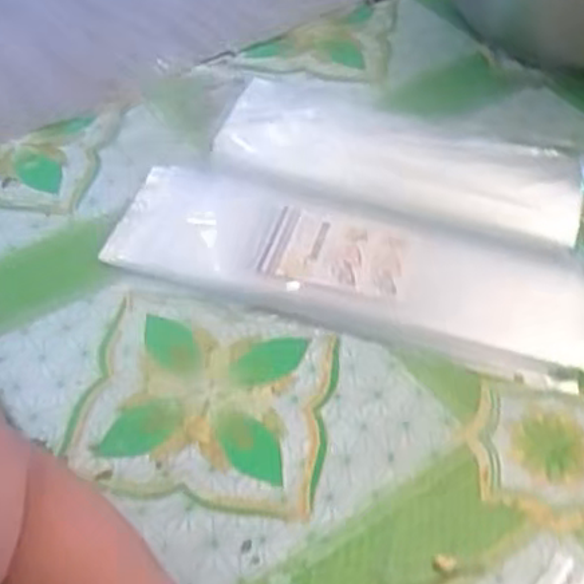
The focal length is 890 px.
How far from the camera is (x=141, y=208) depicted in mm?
644

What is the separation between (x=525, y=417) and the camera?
0.546 m

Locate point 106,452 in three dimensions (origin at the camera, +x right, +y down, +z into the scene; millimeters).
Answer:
(-106, 91, 519)

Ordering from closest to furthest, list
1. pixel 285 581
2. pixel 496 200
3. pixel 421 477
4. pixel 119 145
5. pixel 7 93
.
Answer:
pixel 285 581 < pixel 421 477 < pixel 496 200 < pixel 119 145 < pixel 7 93

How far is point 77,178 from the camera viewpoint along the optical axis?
2.218ft

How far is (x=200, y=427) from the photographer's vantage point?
530mm

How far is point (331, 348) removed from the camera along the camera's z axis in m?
0.579

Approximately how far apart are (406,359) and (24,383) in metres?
0.237

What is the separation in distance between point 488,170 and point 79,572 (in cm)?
41.8

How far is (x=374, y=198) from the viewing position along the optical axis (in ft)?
2.090

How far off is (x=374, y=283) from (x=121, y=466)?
0.658 feet

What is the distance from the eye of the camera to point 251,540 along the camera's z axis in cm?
48.1

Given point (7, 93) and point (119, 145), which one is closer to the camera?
point (119, 145)

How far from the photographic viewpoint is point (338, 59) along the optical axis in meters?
0.785

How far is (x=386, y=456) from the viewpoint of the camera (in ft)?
1.720

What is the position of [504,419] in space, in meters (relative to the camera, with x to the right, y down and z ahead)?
(0.128, 0.077, 0.543)

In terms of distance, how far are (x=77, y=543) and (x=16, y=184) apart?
371 mm

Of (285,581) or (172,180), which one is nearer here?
(285,581)

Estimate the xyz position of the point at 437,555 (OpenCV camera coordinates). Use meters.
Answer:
(0.077, 0.138, 0.481)

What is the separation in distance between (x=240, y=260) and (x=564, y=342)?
219 millimetres

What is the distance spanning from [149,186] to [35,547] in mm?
355

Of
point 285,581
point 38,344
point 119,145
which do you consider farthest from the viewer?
point 119,145
